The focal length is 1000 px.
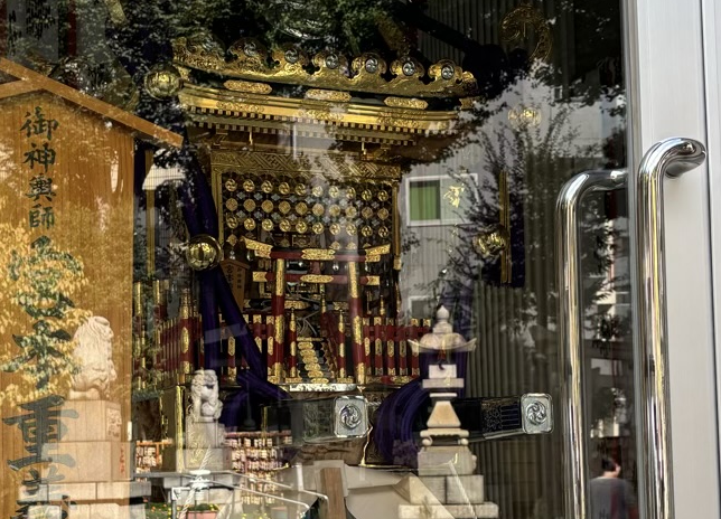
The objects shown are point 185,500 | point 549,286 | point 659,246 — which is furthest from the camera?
point 185,500

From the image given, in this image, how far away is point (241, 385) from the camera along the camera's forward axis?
181cm

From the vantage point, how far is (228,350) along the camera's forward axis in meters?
1.84

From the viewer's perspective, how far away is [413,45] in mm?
1750

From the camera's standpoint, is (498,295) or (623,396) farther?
(498,295)

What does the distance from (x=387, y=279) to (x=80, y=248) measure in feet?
1.76

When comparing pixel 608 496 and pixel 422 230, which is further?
pixel 422 230

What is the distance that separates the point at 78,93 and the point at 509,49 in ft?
2.35

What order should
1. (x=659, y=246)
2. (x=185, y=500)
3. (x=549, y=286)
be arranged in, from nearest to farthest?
(x=659, y=246), (x=549, y=286), (x=185, y=500)

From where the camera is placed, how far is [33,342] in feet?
5.15

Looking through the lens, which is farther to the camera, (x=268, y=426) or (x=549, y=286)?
(x=268, y=426)

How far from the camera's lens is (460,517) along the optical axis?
166 centimetres

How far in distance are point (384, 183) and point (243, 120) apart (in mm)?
288

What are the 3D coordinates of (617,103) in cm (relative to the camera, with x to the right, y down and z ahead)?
(29, -18, 114)

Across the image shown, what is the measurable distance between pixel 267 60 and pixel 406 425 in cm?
71

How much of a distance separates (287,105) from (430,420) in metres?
0.62

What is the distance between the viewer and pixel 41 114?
1.63 m

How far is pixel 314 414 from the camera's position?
68.8 inches

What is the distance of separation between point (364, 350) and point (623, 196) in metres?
0.82

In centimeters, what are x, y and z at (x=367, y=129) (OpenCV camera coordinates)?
(1, -24, 184)

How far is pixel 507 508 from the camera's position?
1514 millimetres

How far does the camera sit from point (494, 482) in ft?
5.23

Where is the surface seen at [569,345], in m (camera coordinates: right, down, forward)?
(0.22, 0.09, 1.04)
